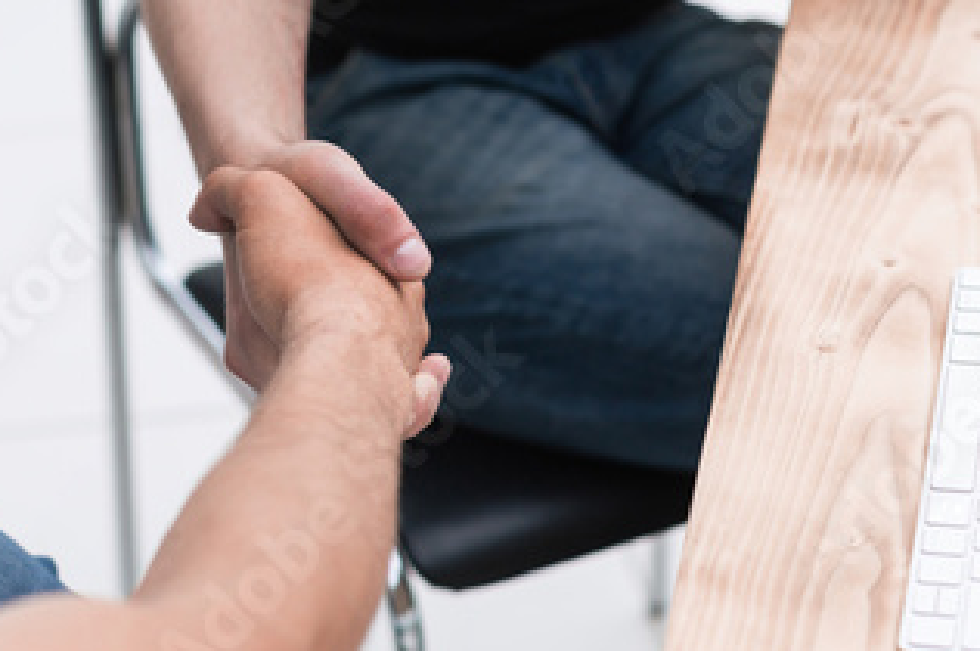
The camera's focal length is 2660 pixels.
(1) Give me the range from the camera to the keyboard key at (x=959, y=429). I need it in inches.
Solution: 68.7 in, roughly.
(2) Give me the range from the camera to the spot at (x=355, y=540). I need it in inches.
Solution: 64.4 in, roughly.
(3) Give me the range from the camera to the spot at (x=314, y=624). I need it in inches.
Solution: 62.2 in, roughly.
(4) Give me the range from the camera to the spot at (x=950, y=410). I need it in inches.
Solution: 69.2 in, roughly.
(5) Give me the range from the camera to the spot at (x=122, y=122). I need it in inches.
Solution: 100.5 in, roughly.
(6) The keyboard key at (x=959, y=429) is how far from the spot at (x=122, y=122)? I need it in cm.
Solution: I'd say 106.6 cm.
